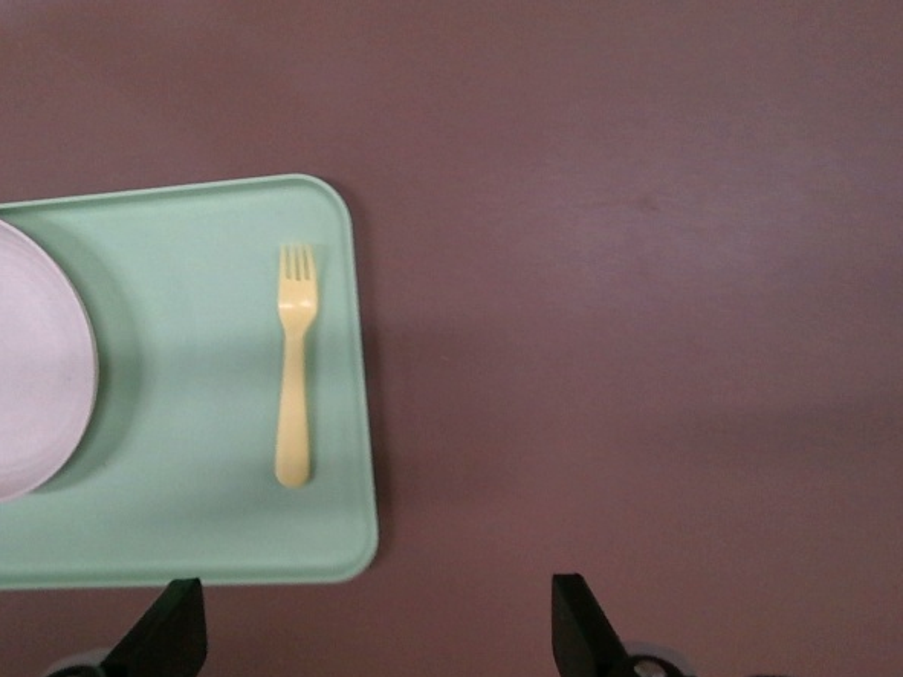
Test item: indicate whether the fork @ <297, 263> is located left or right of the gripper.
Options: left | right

left

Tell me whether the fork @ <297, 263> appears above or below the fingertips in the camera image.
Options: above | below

above

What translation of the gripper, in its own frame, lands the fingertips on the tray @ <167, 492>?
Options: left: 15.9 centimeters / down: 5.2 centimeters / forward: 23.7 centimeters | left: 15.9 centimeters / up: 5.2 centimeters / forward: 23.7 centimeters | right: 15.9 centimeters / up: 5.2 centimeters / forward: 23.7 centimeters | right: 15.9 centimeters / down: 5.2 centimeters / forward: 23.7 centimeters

left: 15.9 centimeters / down: 5.2 centimeters / forward: 23.7 centimeters

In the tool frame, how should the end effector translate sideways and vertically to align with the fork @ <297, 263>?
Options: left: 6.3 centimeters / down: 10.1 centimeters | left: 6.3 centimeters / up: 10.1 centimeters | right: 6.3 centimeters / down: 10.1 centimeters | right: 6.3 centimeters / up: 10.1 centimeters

left: 6.3 centimeters / up: 10.1 centimeters

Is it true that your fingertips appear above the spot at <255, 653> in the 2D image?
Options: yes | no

yes

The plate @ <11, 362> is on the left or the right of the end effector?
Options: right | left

left

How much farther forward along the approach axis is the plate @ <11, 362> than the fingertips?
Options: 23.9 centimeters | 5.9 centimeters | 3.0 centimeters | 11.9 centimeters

23.9 centimeters

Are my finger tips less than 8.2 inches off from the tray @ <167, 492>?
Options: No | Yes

No

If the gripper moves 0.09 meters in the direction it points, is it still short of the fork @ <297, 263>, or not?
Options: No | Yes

Yes

